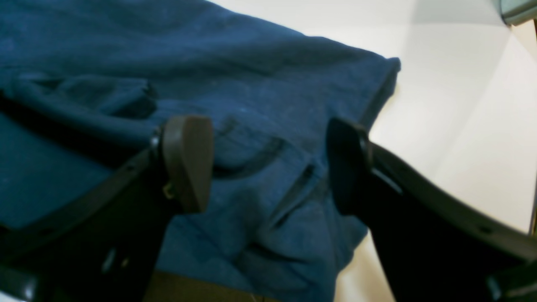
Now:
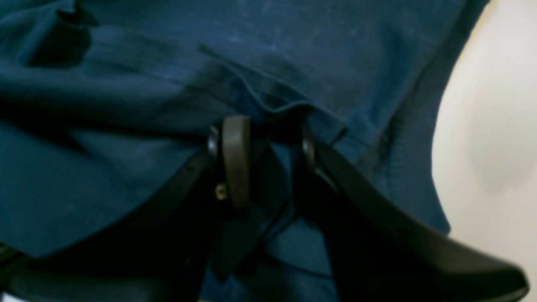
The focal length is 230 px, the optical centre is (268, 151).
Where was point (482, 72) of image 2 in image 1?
[386, 138]
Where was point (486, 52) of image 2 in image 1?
[388, 126]
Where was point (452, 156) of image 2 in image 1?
hidden
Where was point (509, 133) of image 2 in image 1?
hidden
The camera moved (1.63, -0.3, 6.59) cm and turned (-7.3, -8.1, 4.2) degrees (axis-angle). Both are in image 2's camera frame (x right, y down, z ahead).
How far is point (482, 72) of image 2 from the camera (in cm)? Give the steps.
In image 1: (386, 138)
Lens distortion: small
With the camera's turn undone = (386, 138) rotated by (7.3, 8.1, -4.2) degrees = (431, 95)
Disparity in x = 431 - 482 = -51 px
Pixels from centre = 431 - 268 = 163 px
Depth = (focal length * move right - pixels from centre * move ahead) / disparity = (230 * 1.63 - 163 * 6.59) / (-51) = (374.9 - 1074.17) / (-51) = -699.27 / (-51) = 13.7 cm
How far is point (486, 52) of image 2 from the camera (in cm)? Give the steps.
In image 1: (388, 126)
Lens distortion: small
With the camera's turn undone = (388, 126) rotated by (7.3, 8.1, -4.2) degrees = (433, 81)
Disparity in x = 433 - 486 = -53 px
Pixels from centre = 433 - 268 = 165 px
Depth = (focal length * move right - pixels from centre * move ahead) / disparity = (230 * 1.63 - 165 * 6.59) / (-53) = (374.9 - 1087.35) / (-53) = -712.45 / (-53) = 13.4 cm
